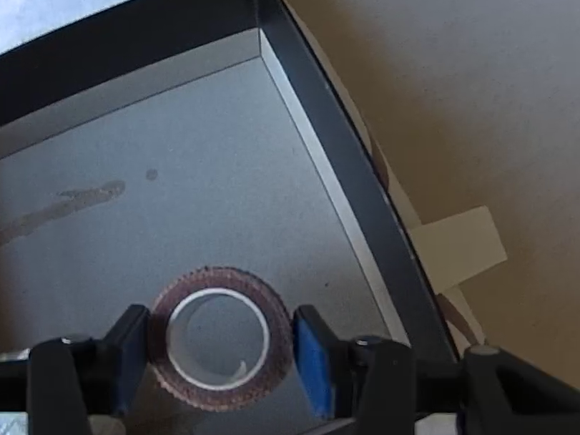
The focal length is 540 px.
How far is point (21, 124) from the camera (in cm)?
23.9
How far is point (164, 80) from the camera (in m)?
0.251
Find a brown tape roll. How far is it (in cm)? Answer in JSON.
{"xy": [180, 372], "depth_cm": 12.6}
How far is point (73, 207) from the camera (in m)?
0.242
